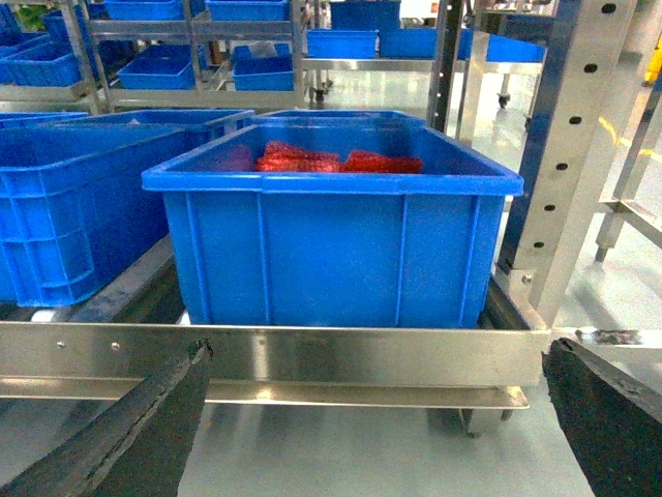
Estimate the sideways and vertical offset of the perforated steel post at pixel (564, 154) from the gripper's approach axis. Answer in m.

Right 0.229 m; down 0.057 m

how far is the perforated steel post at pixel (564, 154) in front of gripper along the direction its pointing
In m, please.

About 0.370 m

